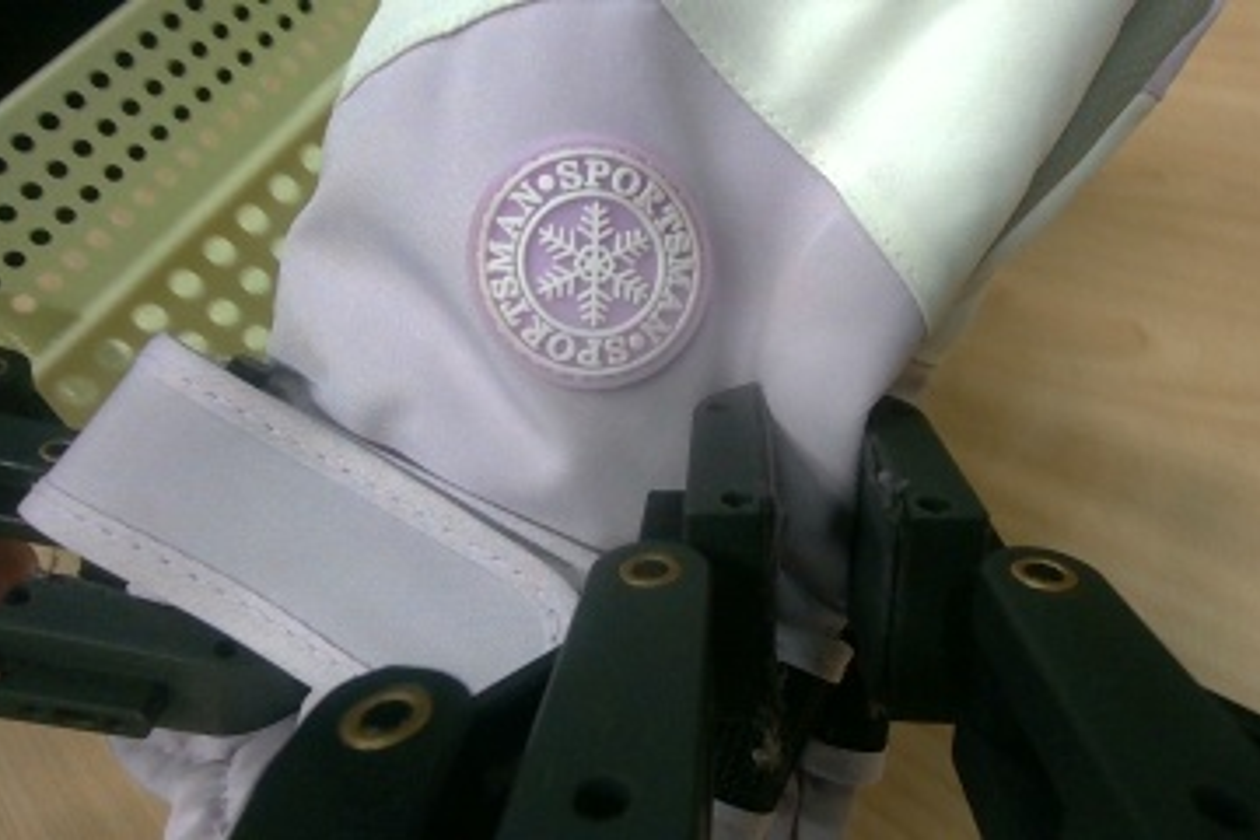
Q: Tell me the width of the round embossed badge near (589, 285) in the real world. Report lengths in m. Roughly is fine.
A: Roughly 0.03 m.
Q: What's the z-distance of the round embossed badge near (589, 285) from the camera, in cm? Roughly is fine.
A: Roughly 9 cm.
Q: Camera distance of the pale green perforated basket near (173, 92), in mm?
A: Roughly 248 mm.
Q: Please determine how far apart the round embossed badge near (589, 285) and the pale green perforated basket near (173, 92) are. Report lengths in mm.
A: Roughly 245 mm.
